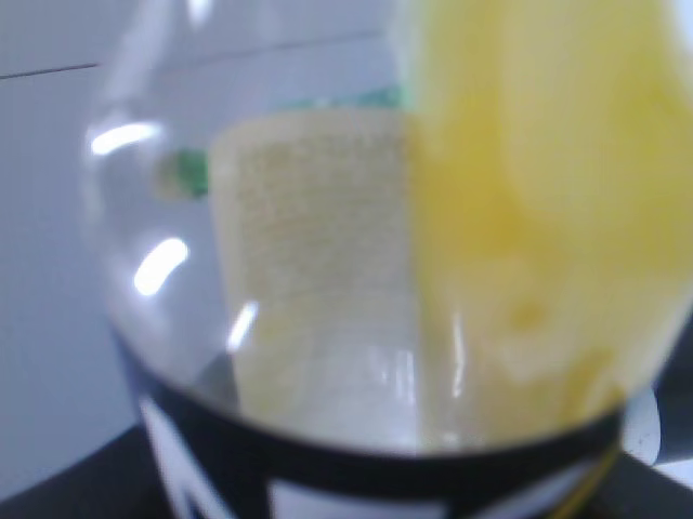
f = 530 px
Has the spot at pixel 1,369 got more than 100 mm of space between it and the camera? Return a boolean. true
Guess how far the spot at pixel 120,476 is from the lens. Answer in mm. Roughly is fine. 70 mm
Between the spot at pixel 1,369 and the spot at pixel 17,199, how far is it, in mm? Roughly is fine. 86 mm
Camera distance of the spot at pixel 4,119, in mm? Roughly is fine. 269 mm
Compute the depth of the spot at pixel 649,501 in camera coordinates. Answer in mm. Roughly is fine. 64 mm
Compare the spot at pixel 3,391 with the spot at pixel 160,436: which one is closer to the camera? the spot at pixel 160,436
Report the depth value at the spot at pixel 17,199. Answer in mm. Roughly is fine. 269 mm
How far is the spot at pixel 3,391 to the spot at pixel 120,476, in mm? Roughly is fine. 251 mm
